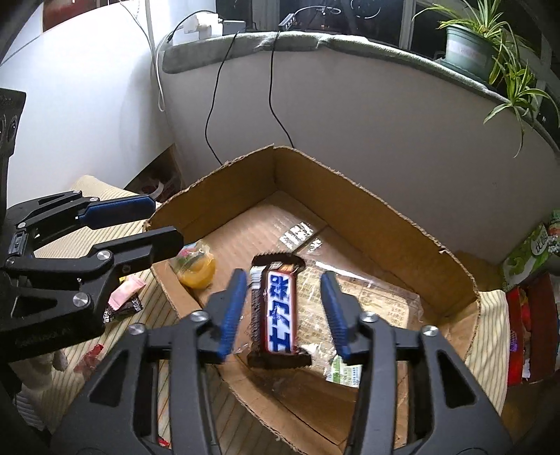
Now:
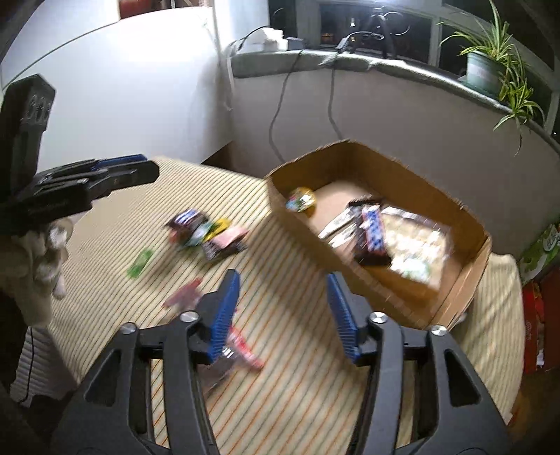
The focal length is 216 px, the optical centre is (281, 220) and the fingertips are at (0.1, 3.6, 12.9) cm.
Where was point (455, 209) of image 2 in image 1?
[433, 251]
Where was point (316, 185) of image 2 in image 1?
[227, 215]
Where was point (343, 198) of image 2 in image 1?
[259, 237]
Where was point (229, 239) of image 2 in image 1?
[122, 298]
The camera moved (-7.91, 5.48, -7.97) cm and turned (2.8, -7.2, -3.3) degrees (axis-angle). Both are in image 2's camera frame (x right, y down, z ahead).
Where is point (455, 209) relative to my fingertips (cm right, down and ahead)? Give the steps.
Same point in image 1: (433, 251)
Lens distortion: too large to triangulate
Depth ≈ 20.5 cm
Right of the camera ≈ 21.8 cm
Down from the camera ≈ -1.4 cm
Offset = (right, down, depth) − fingertips = (21.8, -1.4, 20.5) − (0.1, 3.6, 12.9) = (21.7, -5.0, 7.6) cm
Would closing now pinch that exact spot? no
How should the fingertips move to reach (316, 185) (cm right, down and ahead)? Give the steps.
Same point in image 1: (227, 215)
Lens distortion: small
Without the rotation = (227, 215) rotated by (-2.8, 7.2, 3.3) degrees = (255, 223)
Shift in x = 255 − 316 = -61 px
Pixels from centre = 255 − 281 = -26 px
Depth = (focal length × move right − pixels from centre × move ahead) / shift = (216 × (-7.91) − (-26) × (-7.97)) / (-61) = (-1708.56 − 207.22) / (-61) = -1915.78 / (-61) = 31.4 cm
Right of the camera ≈ 5.1 cm
Down from the camera ≈ -5.3 cm
Offset = (right, down, depth) − fingertips = (5.1, -5.3, 31.4) − (0.1, 3.6, 12.9) = (5.0, -8.9, 18.5) cm
Would closing now pinch that exact spot? no
